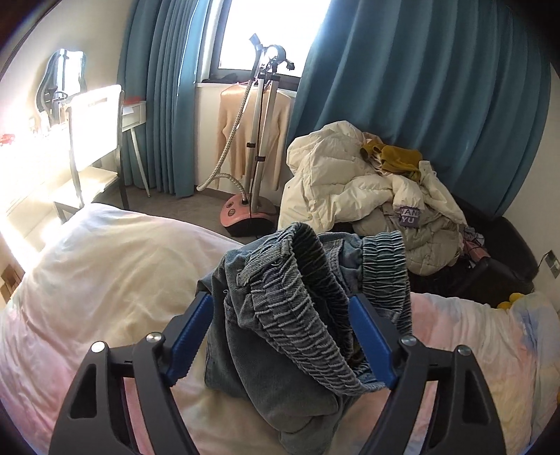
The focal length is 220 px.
The actual distance between the spot at (196, 97) and the spot at (136, 177) is close to 81 cm.
Measured point to point, the spot at (160, 317) and the spot at (233, 214) are 102 cm apart.
Between the spot at (160, 317) and the spot at (196, 97), the object deeper in the scene is the spot at (196, 97).
In this image, the depth of the spot at (111, 193) is roughly 132 cm.
Between the spot at (136, 177) and the spot at (216, 365), the one more in the foreground is the spot at (216, 365).
distance from the spot at (216, 365) to the spot at (111, 193) is roughly 179 cm
The range from the camera to the spot at (233, 214) is 122 cm.
